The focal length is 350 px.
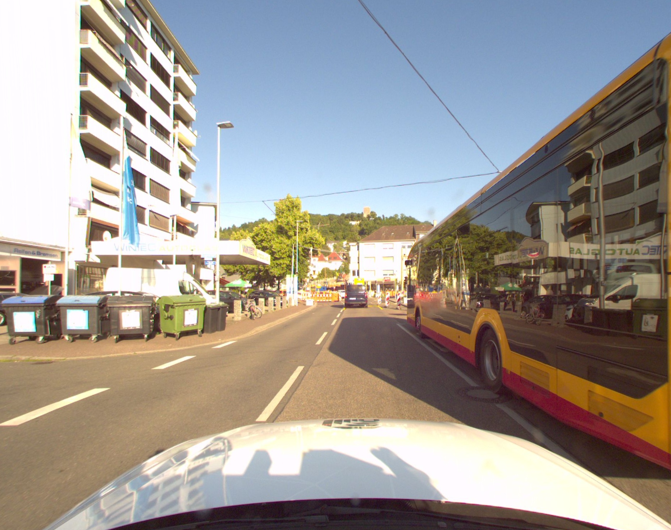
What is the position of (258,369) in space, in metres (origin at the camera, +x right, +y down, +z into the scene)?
(-1.48, 2.00, 6.65)

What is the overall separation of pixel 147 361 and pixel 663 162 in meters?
9.05

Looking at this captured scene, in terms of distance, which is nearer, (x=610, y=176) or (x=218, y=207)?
(x=610, y=176)

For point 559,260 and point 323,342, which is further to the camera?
point 323,342

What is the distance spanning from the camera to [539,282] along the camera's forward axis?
22.2 feet

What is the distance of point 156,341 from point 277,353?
5133 millimetres

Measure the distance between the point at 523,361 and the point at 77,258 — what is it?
25206 millimetres

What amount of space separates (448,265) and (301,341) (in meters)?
6.61

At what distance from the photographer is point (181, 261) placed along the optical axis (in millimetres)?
28825

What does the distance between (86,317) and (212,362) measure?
243 inches

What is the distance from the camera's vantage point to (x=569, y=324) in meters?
3.06

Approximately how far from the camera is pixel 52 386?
5688mm

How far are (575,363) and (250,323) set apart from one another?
1494cm

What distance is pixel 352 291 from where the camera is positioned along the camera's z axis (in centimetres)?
2848

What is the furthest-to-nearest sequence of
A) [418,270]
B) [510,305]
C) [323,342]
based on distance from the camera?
1. [418,270]
2. [323,342]
3. [510,305]

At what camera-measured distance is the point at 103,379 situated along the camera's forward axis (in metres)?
6.13

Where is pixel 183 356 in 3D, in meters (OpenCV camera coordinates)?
(-3.61, 2.18, 8.32)

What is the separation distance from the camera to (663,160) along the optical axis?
7.03ft

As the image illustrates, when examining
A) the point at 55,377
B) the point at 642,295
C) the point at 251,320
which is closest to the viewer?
the point at 642,295

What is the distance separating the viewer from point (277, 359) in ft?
25.0

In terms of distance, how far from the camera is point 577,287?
3.33 m

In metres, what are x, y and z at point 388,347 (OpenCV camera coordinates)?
(1.40, 2.14, 8.92)

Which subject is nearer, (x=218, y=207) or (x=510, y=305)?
(x=510, y=305)
